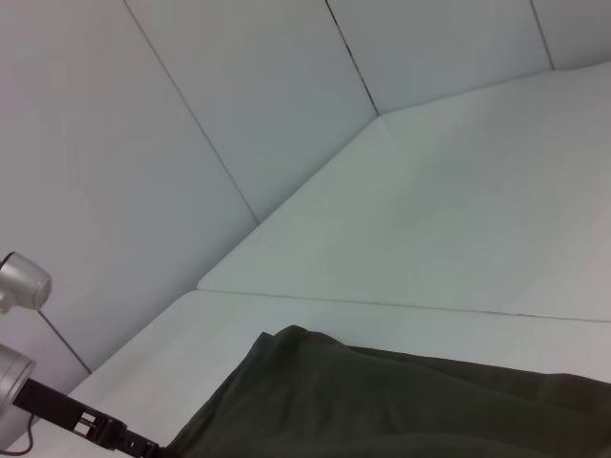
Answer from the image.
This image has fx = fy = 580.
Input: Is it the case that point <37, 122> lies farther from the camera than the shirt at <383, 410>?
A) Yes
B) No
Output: A
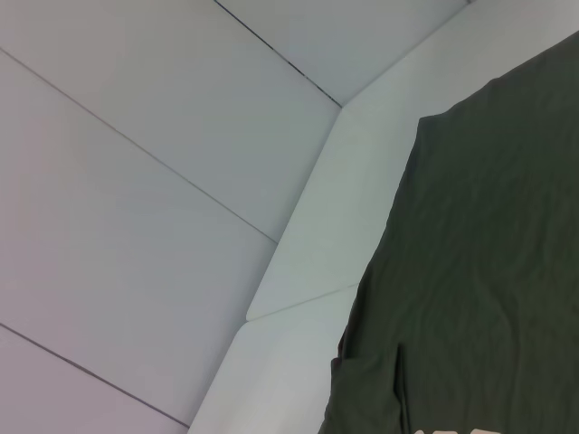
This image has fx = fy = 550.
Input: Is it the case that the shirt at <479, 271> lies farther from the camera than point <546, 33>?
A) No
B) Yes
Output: A
